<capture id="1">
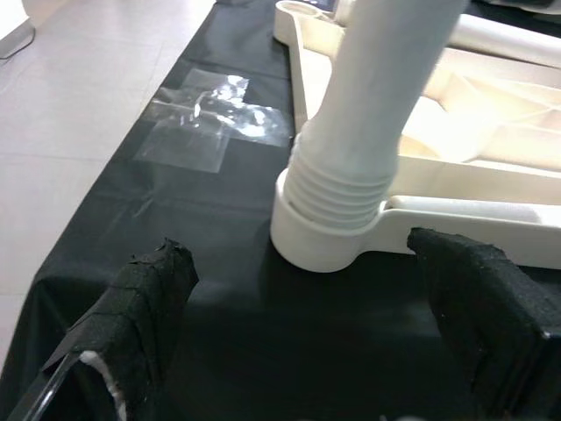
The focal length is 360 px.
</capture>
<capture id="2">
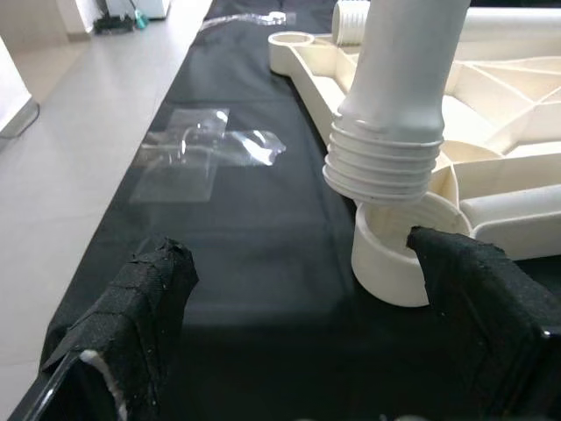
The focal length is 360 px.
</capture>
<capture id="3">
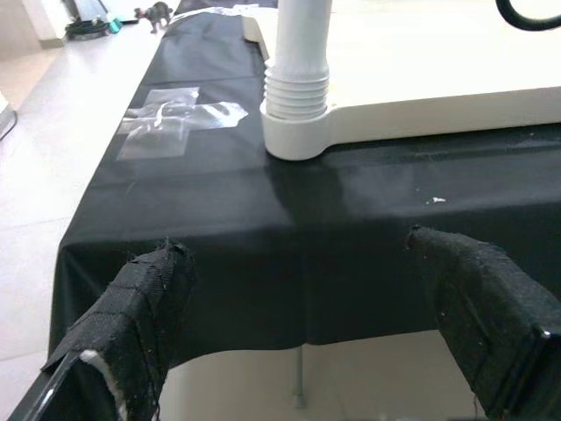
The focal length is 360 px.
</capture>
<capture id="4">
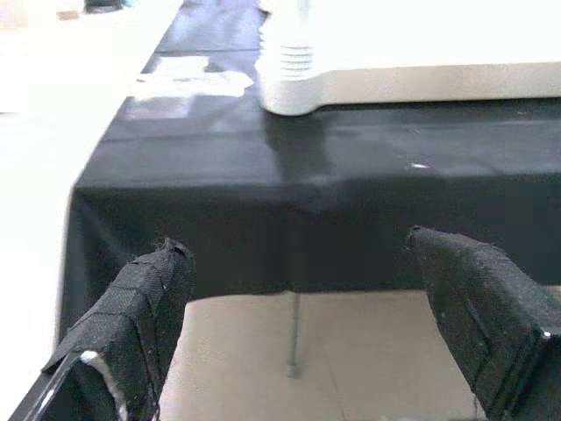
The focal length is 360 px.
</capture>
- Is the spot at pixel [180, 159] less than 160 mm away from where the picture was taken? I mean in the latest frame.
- no
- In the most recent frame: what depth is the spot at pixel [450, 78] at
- ~285 mm
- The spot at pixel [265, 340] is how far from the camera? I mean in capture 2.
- ~178 mm
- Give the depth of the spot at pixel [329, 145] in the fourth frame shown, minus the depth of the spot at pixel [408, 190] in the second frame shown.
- 94 mm
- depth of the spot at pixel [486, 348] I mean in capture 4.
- ~70 mm
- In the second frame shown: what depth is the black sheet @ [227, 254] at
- ~213 mm
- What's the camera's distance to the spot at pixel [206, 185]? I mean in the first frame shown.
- ~234 mm
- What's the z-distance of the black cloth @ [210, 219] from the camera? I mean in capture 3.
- ~235 mm
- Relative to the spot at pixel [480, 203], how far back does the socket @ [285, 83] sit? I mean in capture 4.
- ~35 mm
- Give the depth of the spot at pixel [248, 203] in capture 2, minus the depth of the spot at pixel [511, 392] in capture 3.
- 185 mm
